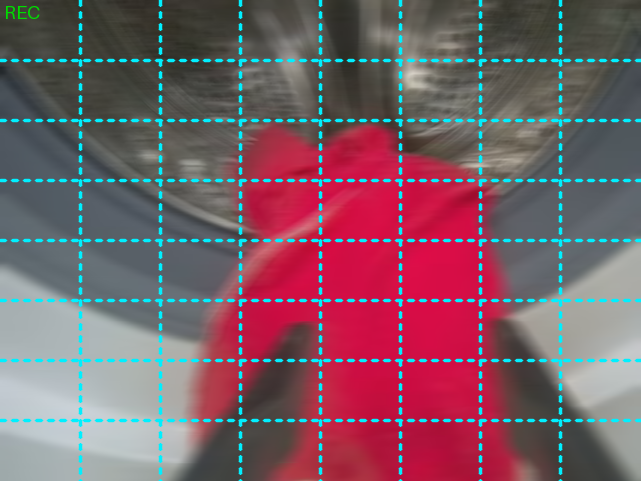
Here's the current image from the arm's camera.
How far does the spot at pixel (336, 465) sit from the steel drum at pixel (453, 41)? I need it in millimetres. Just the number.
396
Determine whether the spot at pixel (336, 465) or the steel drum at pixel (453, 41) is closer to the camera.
spot at pixel (336, 465)
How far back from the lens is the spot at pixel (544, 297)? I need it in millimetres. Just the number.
188
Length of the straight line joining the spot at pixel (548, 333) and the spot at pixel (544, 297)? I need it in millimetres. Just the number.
30
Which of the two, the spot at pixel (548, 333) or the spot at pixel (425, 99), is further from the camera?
spot at pixel (425, 99)
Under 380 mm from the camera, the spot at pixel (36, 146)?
yes
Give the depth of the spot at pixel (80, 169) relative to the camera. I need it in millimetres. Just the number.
225
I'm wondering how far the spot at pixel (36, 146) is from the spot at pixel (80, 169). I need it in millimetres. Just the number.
20
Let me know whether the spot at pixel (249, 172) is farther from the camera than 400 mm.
no
